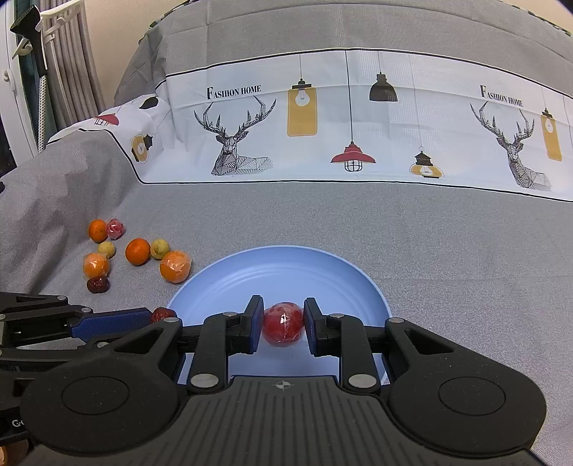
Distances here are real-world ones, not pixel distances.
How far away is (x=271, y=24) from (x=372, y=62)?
0.238m

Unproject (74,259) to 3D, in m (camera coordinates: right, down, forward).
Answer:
(-0.343, 0.033, 0.343)

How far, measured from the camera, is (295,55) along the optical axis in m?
0.476

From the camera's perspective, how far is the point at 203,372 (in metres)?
0.060

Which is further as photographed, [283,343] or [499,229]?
[499,229]

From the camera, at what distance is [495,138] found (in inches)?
15.89

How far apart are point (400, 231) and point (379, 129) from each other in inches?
9.95

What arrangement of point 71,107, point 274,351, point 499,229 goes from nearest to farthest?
1. point 274,351
2. point 499,229
3. point 71,107

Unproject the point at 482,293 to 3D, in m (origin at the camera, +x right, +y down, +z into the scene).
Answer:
(0.212, 0.057, 0.224)

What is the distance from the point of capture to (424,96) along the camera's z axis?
1.419 feet

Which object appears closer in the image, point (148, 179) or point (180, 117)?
point (148, 179)

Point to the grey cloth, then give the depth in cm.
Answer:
(322, 219), 35.9 cm

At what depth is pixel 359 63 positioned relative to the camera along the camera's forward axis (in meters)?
0.451

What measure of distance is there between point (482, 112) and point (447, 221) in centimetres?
32.1

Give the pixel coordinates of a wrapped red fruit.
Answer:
[283,323]

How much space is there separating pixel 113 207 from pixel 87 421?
0.510 meters

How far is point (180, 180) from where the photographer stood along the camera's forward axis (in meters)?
0.507

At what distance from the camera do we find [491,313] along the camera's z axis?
0.204 m

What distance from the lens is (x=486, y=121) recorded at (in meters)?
0.406
